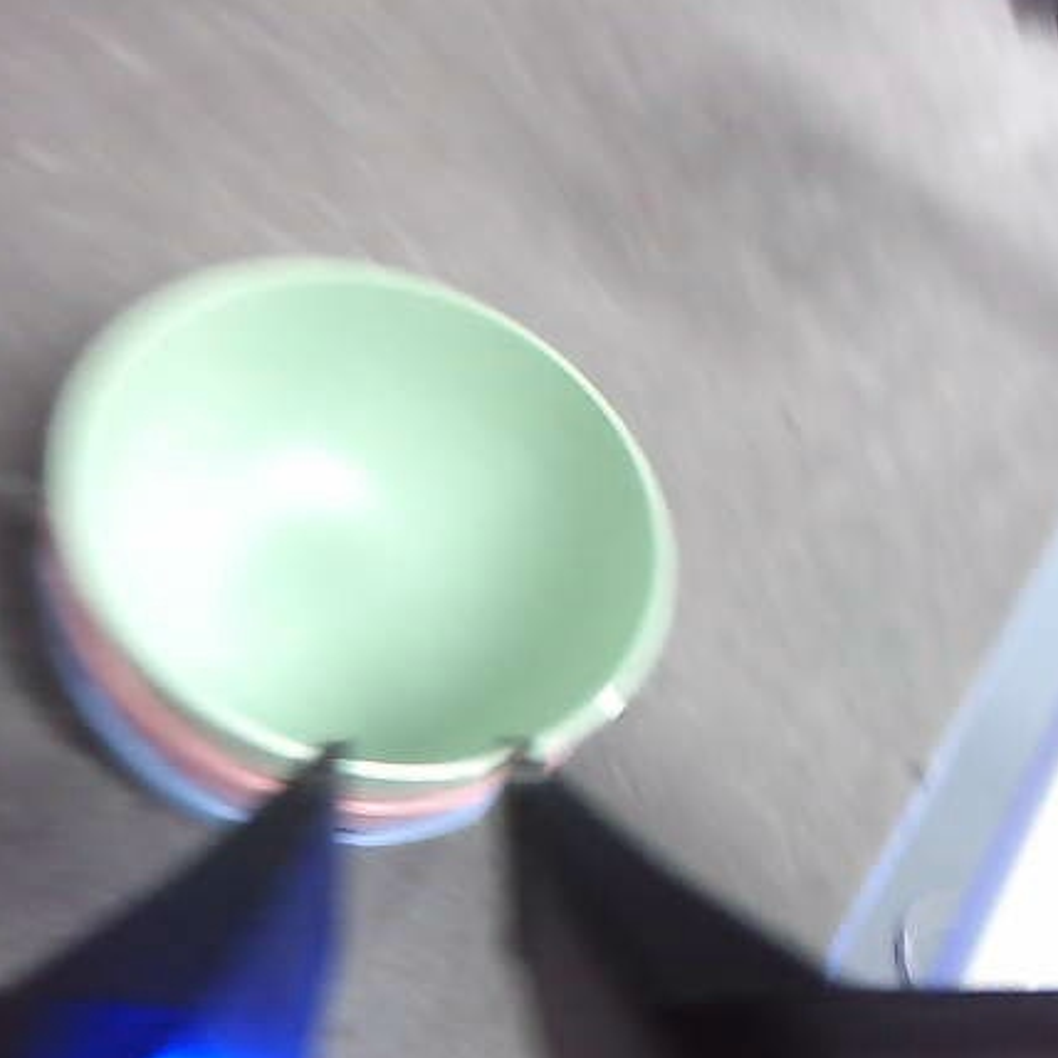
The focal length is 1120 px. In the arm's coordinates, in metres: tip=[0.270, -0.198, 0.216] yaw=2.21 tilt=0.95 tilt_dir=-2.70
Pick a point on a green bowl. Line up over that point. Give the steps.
Green bowl: at (359, 522)
Where the gripper would land: (221, 1051)
Gap right in the image ≈ 0.026 m
Gap up in the image ≈ 0.151 m
Image right, in the arm's axes = (cos(yaw), sin(yaw)) = (cos(2.21), sin(2.21)) = (-0.597, 0.803)
Image up, in the arm's axes = (-sin(yaw), cos(yaw)) = (-0.803, -0.597)
Move = gap right × image right + gap up × image up = 0.026 × (-0.597, 0.803) + 0.151 × (-0.803, -0.597) = (-0.137, -0.069) m
Target = tip + move = (0.270, -0.198) + (-0.137, -0.069) = (0.133, -0.267) m
Length of the move = √((-0.137)² + (-0.069)²) = 0.153 m
Lined up before the move (within 0.02 m)? 0.153 ≥ 0.02, so no
